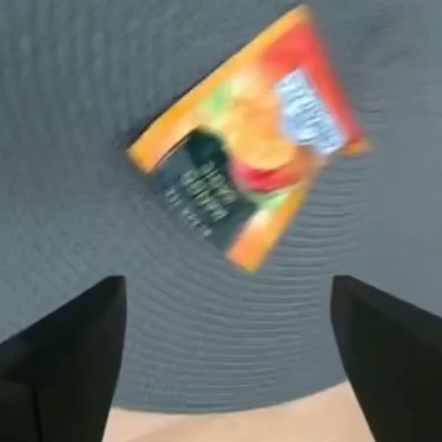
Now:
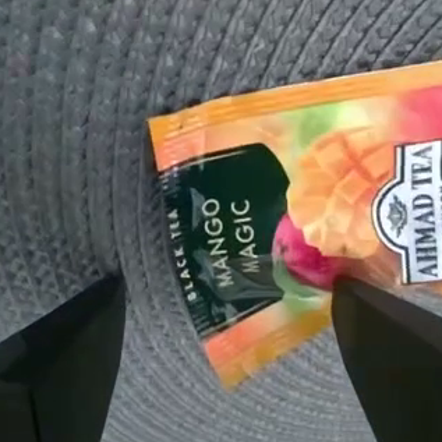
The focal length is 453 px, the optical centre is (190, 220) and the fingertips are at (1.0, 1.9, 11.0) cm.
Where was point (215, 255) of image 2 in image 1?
[207, 202]
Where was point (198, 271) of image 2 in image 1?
[202, 216]
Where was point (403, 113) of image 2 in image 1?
[265, 66]
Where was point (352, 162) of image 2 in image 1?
[253, 109]
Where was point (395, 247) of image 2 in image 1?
[305, 142]
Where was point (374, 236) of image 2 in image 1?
[290, 143]
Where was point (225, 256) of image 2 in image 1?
[214, 199]
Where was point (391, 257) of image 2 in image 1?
[306, 149]
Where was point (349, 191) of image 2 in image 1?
[261, 126]
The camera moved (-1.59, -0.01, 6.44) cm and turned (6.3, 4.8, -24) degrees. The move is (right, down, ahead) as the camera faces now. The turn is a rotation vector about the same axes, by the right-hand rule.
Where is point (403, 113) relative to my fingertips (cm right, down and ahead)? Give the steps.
Match in image 1: (265, 66)
Lens distortion: small
Without the rotation = (265, 66) rotated by (-6.3, -4.8, 24) degrees = (270, 154)
Parallax in x = 270 - 403 = -133 px
Pixels from centre = 270 - 190 = 80 px
Depth = (focal length * move right - pixels from centre * move ahead) / parallax = (453 * (-1.59) - 80 * 6.44) / (-133) = (-720.27 - 515.2) / (-133) = -1235.47 / (-133) = 9.3 cm
Right of the camera = (x - centre x) * depth / focal length = (403 - 190) * 9.3 / 453 = 4.4 cm
Down from the camera = (y - centre y) * depth / focal length = (113 - 220) * 9.3 / 453 = -2.2 cm
Offset = (right, down, depth) - fingertips = (4.4, -2.2, 9.3) - (1.0, 1.9, 11.0) = (3.4, -4.1, -1.7) cm
Between the fingers? no
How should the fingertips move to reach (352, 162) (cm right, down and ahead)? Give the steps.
Match in image 1: (253, 109)
Lens distortion: small
Without the rotation = (253, 109) rotated by (-6.3, -4.8, 24) degrees = (243, 186)
Parallax in x = 243 - 352 = -109 px
Pixels from centre = 243 - 190 = 53 px
Depth = (focal length * move right - pixels from centre * move ahead) / parallax = (453 * (-1.59) - 53 * 6.44) / (-109) = (-720.27 - 341.32) / (-109) = -1061.59 / (-109) = 9.7 cm
Right of the camera = (x - centre x) * depth / focal length = (352 - 190) * 9.7 / 453 = 3.5 cm
Down from the camera = (y - centre y) * depth / focal length = (162 - 220) * 9.7 / 453 = -1.2 cm
Offset = (right, down, depth) - fingertips = (3.5, -1.2, 9.7) - (1.0, 1.9, 11.0) = (2.5, -3.1, -1.3) cm
Between the fingers? no
